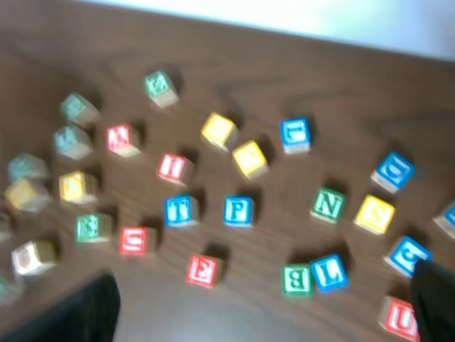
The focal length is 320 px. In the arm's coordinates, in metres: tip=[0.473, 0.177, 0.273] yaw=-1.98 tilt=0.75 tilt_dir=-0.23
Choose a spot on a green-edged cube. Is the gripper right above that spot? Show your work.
Green-edged cube: pixel (295, 272)
Spot straight below the gripper: (294, 280)
Error right in the image ≈ 0.001 m
Error up in the image ≈ 0.008 m
Image right, in the arm's axes = (cos(yaw), sin(yaw)) = (cos(-1.98), sin(-1.98)) = (-0.398, -0.917)
Image up, in the arm's axes = (-sin(yaw), cos(yaw)) = (0.917, -0.398)
Move = error right · image right + error up · image up = 0.001 · (-0.398, -0.917) + 0.008 · (0.917, -0.398) = (0.007, -0.004) m
Target = tip + move = (0.473, 0.177) + (0.007, -0.004) = (0.480, 0.173) m
Distance to move = √(0.007² + (-0.004)²) = 0.008 m
Lined up (within 0.02 m)? 0.008 < 0.02, so yes
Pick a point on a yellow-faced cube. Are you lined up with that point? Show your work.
Yellow-faced cube: pixel (374, 216)
Spot straight below the gripper: (294, 280)
Error right in the image ≈ 0.082 m
Error up in the image ≈ 0.064 m
Image right, in the arm's axes = (cos(yaw), sin(yaw)) = (cos(-1.98), sin(-1.98)) = (-0.398, -0.917)
Image up, in the arm's axes = (-sin(yaw), cos(yaw)) = (0.917, -0.398)
Move = error right · image right + error up · image up = 0.082 · (-0.398, -0.917) + 0.064 · (0.917, -0.398) = (0.026, -0.101) m
Target = tip + move = (0.473, 0.177) + (0.026, -0.101) = (0.499, 0.076) m
Distance to move = √(0.026² + (-0.101)²) = 0.104 m
Lined up (within 0.02 m)? 0.104 ≥ 0.02, so no
